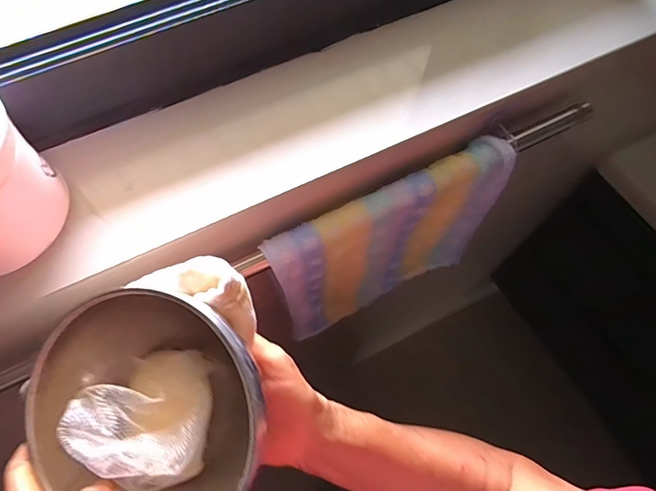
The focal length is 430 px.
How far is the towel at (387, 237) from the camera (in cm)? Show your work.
Opposite edges: (274, 275), (515, 161)
Actual span ≈ 27.6 cm
Apparent span = √((515 − 274)² + (275 − 161)²) = 267 px
Depth = focal length × actual span ÷ apparent span = 430 × 27.6 ÷ 267 = 44.4 cm
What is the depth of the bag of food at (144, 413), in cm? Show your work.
Opposite edges: (59, 421), (210, 421)
Actual span ≈ 8.2 cm
Apparent span = 210 − 59 = 151 px
Depth = focal length × actual span ÷ apparent span = 430 × 8.2 ÷ 151 = 23.4 cm
